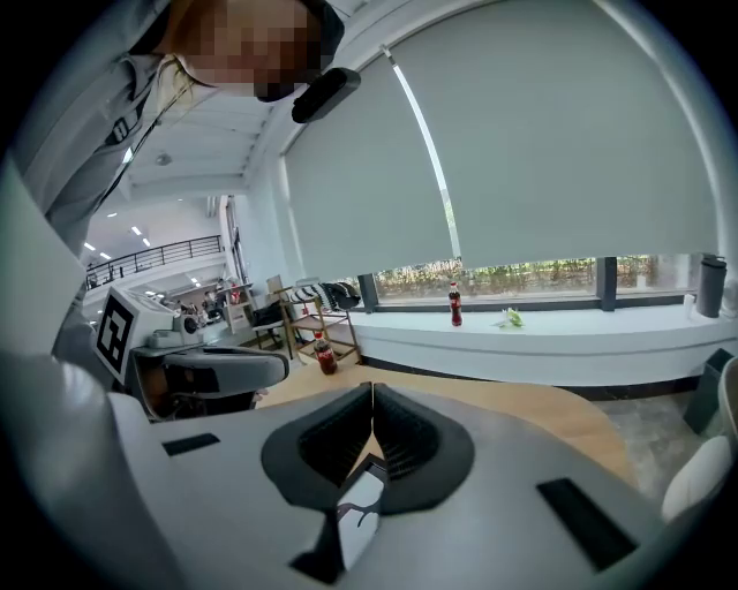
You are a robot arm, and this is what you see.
Q1. What's the distance to the point at (427, 322) from the camera position?
A. 0.300 metres
B. 0.462 metres
C. 1.100 metres
D. 0.713 metres
A1. C

Q2. Along the viewing direction, how far away is the point at (492, 315)?
A. 2.036 metres
B. 0.927 metres
C. 4.473 metres
A2. B

Q3. How far is the point at (438, 304) from where the picture was taken?
A. 3.778 metres
B. 0.692 metres
C. 1.218 metres
D. 2.145 metres
A3. C

Q4. How far back from the lens is the point at (326, 258)?
A. 1.759 metres
B. 2.935 metres
A4. A

